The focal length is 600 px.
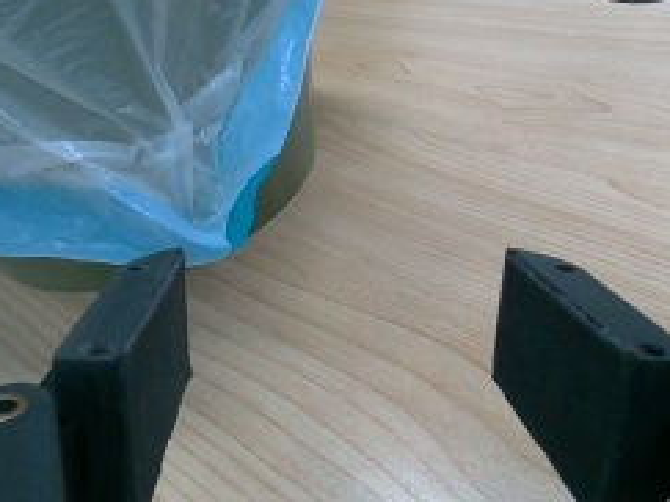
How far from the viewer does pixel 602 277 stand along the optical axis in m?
0.195

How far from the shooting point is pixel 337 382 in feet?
0.589

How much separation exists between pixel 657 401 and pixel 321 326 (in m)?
0.131

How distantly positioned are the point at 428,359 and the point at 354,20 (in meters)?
0.263

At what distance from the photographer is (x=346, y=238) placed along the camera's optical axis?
22.7 centimetres

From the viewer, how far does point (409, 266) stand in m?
0.211

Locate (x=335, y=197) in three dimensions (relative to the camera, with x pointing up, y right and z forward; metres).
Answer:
(0.022, 0.000, 0.247)

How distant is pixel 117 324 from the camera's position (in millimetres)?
74

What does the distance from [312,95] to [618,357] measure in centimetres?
26.1

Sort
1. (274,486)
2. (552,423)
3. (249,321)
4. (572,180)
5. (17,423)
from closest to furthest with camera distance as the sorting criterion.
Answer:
1. (17,423)
2. (552,423)
3. (274,486)
4. (249,321)
5. (572,180)

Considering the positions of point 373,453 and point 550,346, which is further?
point 373,453

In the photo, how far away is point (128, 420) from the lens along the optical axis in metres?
0.068

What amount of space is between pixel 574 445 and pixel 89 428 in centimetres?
6.3

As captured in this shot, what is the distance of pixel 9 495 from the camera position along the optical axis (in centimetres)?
5.1

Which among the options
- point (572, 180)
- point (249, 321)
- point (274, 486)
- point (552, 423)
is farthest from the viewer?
point (572, 180)

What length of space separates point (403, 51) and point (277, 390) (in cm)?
22.4

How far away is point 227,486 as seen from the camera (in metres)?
0.159

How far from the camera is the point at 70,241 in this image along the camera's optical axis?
171 millimetres

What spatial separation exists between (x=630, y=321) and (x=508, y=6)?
321mm

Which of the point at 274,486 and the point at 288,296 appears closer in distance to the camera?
the point at 274,486

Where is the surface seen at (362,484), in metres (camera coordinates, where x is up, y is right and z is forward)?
(-0.060, 0.007, 0.155)

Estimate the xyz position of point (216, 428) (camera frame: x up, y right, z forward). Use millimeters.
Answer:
(-52, -35, 172)

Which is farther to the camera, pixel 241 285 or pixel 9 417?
pixel 241 285
